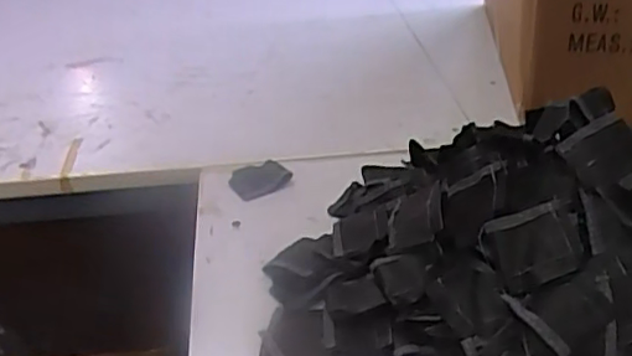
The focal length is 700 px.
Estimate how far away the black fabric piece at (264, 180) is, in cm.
68.4
